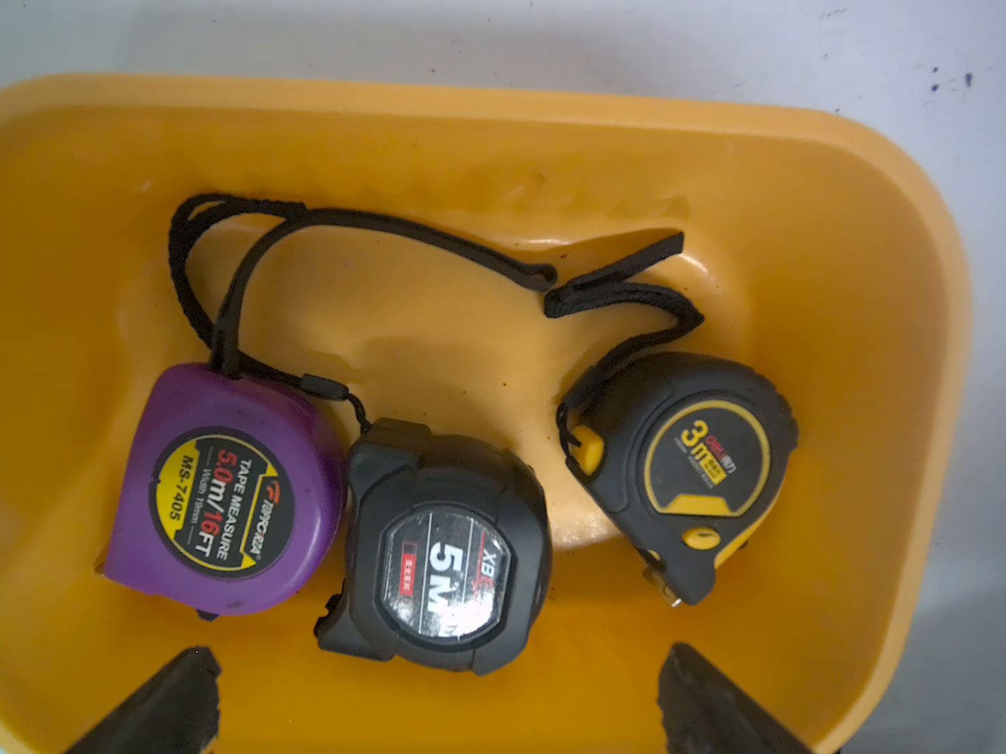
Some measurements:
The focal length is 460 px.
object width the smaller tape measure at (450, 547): 0.060 meters
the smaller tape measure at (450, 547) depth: 0.136 meters
